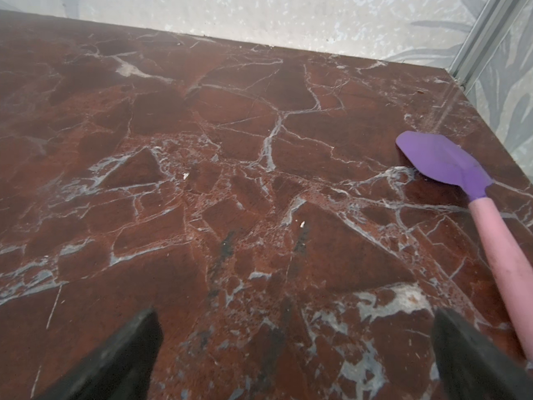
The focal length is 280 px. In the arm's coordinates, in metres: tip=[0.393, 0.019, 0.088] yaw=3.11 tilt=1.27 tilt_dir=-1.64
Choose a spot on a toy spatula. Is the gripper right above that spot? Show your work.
Toy spatula: at (506, 255)
Where the gripper would land: (271, 375)
Gap right in the picture: about 0.159 m
Gap up in the picture: about 0.062 m
Picture right, in the arm's axes = (cos(yaw), sin(yaw)) = (cos(3.11), sin(3.11)) = (-1.000, 0.032)
Picture up, in the arm's axes = (-sin(yaw), cos(yaw)) = (-0.032, -1.000)
Move = gap right * picture right + gap up * picture up = 0.159 * (-1.000, 0.032) + 0.062 * (-0.032, -1.000) = (-0.161, -0.057) m
New position = tip + move = (0.393, 0.019) + (-0.161, -0.057) = (0.232, -0.038) m
Length of the move = sqrt((-0.161)^2 + (-0.057)^2) = 0.171 m
Lined up (within 0.02 m)? 0.171 >= 0.02, so no
